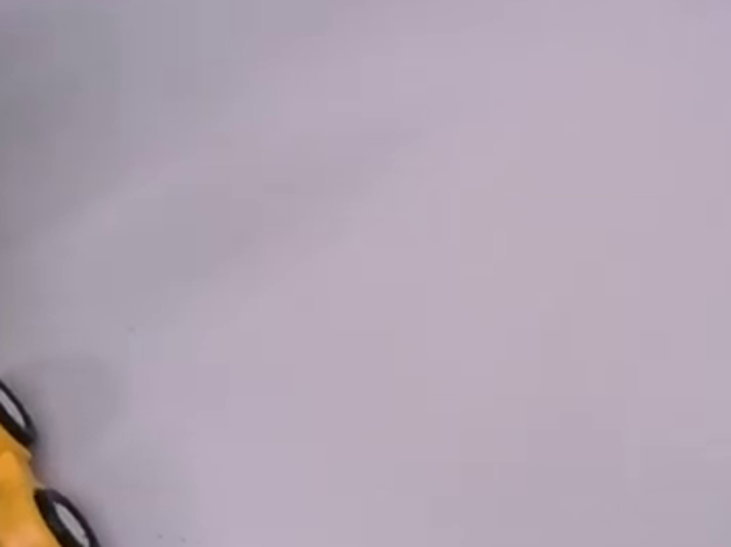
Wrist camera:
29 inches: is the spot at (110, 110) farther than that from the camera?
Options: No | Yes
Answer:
No
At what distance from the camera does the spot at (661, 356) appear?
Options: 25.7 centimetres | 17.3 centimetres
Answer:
25.7 centimetres
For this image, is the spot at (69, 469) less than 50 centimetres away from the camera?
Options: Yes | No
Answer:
Yes
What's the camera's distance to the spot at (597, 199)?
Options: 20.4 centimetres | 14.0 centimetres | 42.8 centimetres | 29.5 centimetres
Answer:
29.5 centimetres
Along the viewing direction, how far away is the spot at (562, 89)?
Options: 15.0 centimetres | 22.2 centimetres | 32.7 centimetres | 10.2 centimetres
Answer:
32.7 centimetres
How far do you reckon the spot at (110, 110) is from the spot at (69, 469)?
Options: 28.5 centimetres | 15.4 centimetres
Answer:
15.4 centimetres
